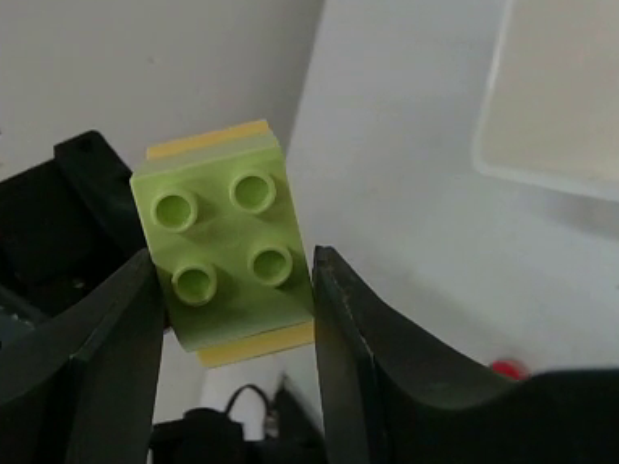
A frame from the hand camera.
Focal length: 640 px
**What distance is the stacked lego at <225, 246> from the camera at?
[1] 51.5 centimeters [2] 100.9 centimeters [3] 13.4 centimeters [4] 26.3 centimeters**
[3] 13.4 centimeters

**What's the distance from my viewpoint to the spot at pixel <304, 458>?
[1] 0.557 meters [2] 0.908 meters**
[1] 0.557 meters

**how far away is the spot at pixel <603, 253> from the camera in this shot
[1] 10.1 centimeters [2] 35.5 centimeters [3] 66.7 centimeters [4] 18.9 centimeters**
[2] 35.5 centimeters

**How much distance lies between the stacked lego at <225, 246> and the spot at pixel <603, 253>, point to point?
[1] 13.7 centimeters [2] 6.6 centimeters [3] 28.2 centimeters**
[3] 28.2 centimeters

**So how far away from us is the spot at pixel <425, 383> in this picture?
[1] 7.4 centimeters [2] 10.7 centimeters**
[1] 7.4 centimeters

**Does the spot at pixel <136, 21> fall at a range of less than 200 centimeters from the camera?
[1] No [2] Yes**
[2] Yes

